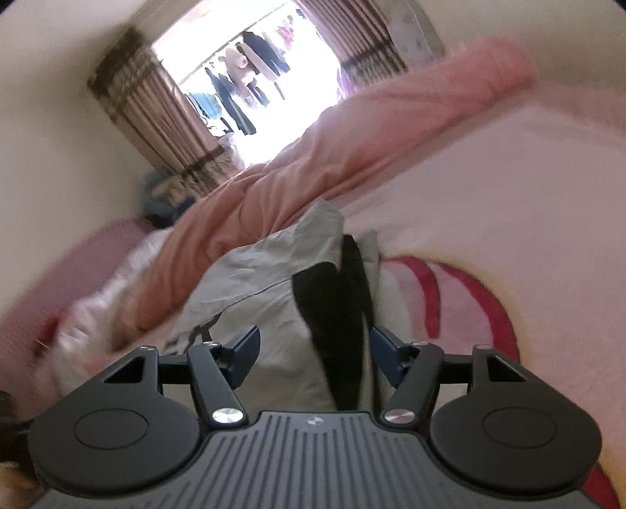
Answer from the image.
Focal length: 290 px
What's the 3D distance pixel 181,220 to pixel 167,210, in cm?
approx. 181.5 cm

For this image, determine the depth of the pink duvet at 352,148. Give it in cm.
approx. 60.5 cm

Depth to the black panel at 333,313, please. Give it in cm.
approx. 20.6 cm

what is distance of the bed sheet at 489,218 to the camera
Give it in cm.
approx. 23.7 cm

